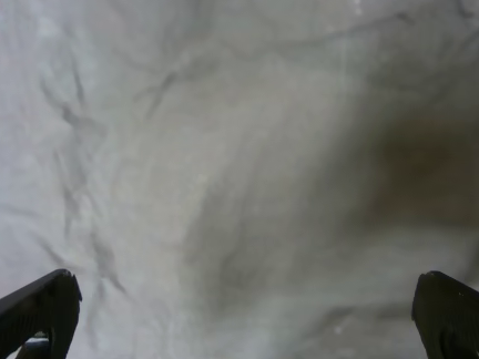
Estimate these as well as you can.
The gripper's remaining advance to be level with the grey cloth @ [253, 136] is 6.8 cm.
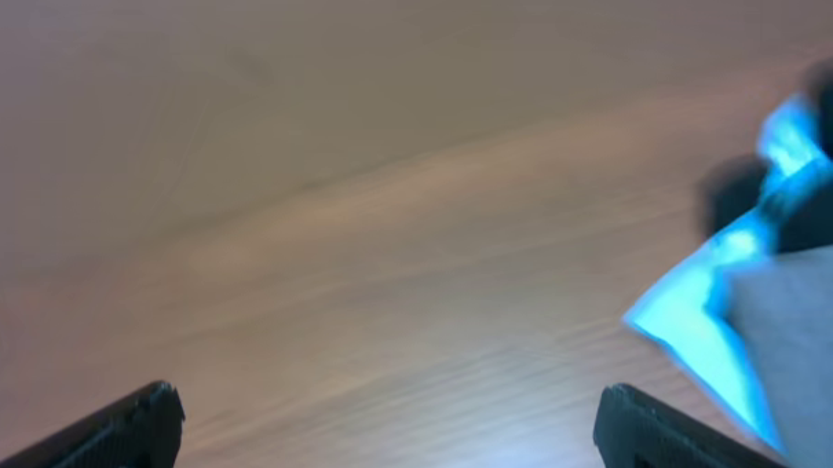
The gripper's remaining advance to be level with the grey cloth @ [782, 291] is 20.1 cm.
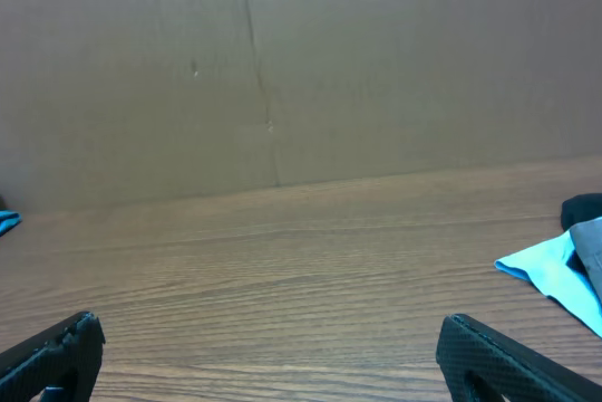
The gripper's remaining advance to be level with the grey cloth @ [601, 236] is 20.9 cm.
